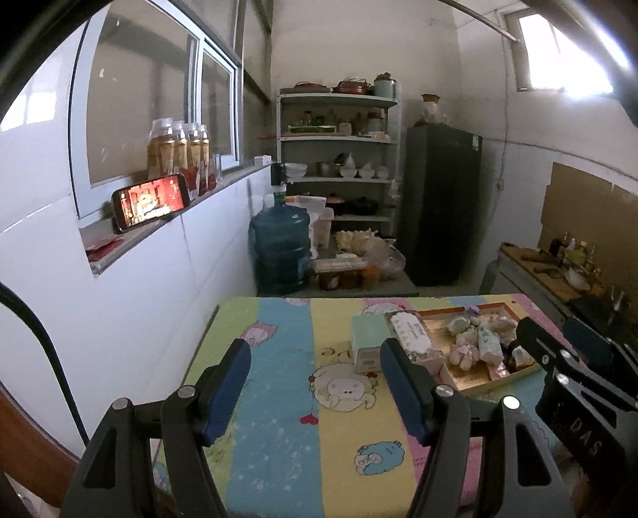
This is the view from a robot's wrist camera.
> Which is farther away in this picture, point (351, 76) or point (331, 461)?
Point (351, 76)
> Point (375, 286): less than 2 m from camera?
Yes
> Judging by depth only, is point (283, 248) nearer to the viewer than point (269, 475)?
No
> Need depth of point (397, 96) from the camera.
About 1.500 m
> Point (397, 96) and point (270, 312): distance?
About 1.972 m
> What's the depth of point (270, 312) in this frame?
About 0.571 m
